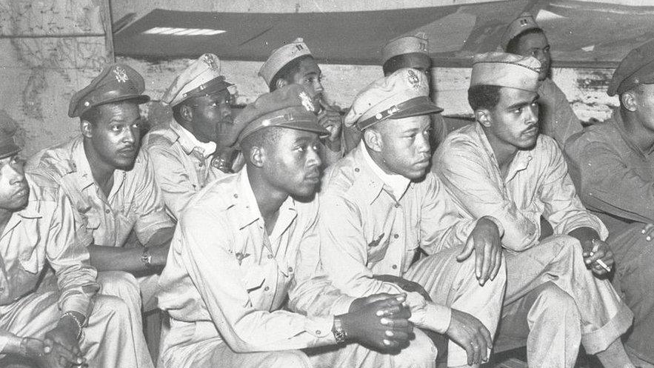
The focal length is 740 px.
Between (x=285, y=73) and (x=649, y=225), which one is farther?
(x=285, y=73)

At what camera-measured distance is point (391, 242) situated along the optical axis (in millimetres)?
3340

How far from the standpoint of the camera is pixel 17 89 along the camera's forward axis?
615 centimetres

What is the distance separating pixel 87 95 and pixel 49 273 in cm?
87

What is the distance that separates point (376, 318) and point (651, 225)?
1736 millimetres

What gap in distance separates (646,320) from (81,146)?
9.28 feet

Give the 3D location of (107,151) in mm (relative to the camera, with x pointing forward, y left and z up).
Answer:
(3594, 1066, 158)

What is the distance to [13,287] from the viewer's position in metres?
3.15

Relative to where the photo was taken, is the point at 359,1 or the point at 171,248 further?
the point at 359,1

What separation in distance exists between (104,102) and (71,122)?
2.78 metres

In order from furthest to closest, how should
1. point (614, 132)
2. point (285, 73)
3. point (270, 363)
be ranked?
point (285, 73) → point (614, 132) → point (270, 363)

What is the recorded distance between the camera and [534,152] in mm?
3670

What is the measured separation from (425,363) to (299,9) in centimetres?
475

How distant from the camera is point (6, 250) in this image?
3103 mm

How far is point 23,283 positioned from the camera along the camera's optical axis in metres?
3.18

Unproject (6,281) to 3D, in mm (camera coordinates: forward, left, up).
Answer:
(3121, 1350, -412)

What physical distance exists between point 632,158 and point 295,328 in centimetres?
224

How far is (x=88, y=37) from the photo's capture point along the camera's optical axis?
6025 mm

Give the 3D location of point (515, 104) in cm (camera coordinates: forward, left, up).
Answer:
(353, -90, 38)

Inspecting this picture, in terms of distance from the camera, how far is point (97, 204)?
147 inches

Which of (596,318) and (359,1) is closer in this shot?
(596,318)

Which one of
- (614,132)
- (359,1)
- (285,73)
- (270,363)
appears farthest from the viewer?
(359,1)

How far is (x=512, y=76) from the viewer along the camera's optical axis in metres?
3.51
